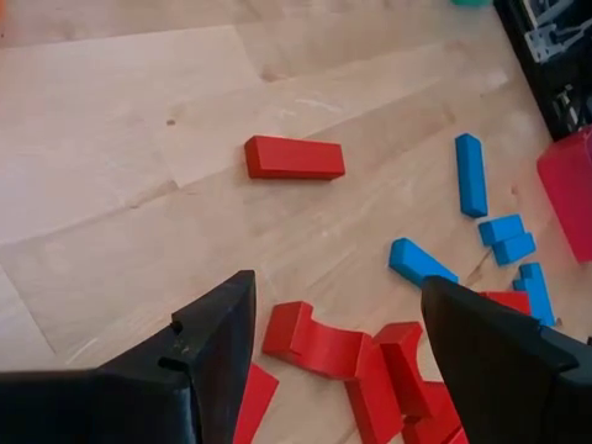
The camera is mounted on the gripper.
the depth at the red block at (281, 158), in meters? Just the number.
0.267
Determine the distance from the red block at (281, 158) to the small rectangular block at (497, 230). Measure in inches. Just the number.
11.2
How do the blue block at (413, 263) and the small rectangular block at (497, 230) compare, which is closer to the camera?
blue block
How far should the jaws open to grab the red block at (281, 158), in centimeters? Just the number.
2.7
